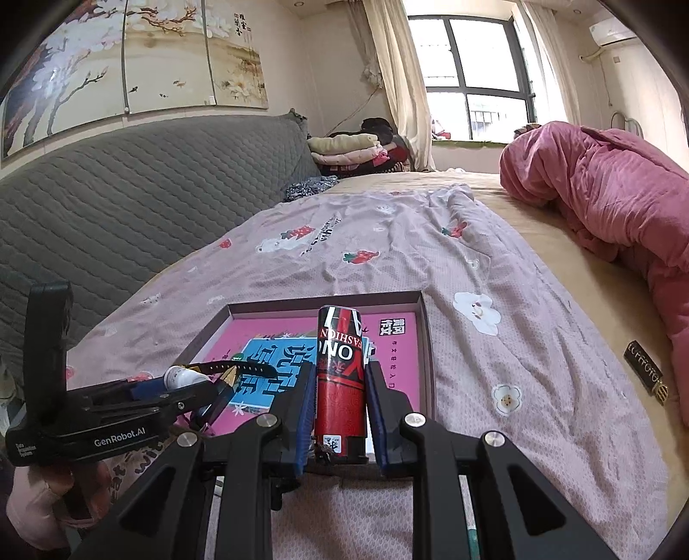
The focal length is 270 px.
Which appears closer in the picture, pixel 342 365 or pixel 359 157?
pixel 342 365

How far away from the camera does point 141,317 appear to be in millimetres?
465

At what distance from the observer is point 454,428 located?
189 millimetres

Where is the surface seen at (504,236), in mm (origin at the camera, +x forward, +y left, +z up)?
(489, -357, 143)

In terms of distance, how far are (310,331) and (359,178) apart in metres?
1.54

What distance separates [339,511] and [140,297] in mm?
697

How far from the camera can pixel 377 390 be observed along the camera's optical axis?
0.314ft

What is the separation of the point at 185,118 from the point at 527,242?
1325mm

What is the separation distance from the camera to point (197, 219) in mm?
861

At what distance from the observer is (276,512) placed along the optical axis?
6.27 inches

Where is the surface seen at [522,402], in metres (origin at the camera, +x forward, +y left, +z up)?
(0.193, -0.170, -0.096)

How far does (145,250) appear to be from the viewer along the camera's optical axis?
662 mm

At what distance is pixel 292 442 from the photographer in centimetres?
7.0

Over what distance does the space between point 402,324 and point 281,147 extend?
1505mm

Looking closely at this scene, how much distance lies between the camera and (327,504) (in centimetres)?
15.7

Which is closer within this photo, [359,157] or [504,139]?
[359,157]

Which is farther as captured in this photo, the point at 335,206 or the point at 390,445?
the point at 335,206
